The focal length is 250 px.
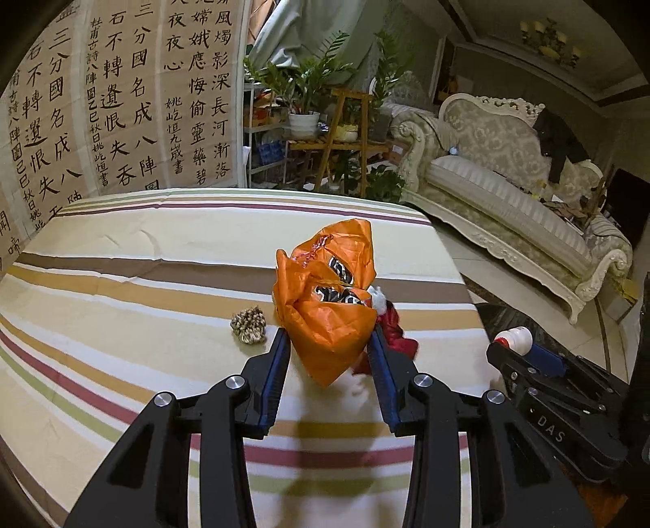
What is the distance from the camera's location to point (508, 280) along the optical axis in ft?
4.233

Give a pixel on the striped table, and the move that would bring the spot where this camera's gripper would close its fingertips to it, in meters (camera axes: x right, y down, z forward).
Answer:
[122,284], offset (-0.216, -0.023, 0.065)

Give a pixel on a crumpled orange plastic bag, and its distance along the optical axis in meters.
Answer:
[327,301], 0.113 meters

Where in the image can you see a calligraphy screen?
(102,102)

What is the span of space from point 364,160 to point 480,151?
1.122 meters

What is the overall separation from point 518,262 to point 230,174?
1.682 m

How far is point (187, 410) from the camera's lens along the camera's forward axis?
0.065 meters

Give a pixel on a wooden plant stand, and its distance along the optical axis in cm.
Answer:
(364,135), 109.6 cm

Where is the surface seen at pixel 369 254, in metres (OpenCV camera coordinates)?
(0.024, -0.011, 0.139)

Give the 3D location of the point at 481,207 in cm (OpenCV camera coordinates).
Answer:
(90.9, -39.0, 124.6)

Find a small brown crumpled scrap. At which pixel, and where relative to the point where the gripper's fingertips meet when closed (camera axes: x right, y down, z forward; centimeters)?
(249,325), offset (-6.0, 0.5, 5.0)

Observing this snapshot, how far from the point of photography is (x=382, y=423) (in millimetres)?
145

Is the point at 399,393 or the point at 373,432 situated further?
the point at 373,432

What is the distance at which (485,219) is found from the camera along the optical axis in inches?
50.62

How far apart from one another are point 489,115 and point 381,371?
2.244 meters

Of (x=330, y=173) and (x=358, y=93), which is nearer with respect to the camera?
(x=358, y=93)

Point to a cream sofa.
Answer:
(508, 183)

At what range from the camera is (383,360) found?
0.296 feet

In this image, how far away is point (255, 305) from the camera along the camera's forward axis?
207mm

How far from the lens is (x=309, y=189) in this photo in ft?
4.398

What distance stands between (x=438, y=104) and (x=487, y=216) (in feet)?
11.831

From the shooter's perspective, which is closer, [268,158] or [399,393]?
[399,393]

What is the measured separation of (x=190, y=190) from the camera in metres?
0.350
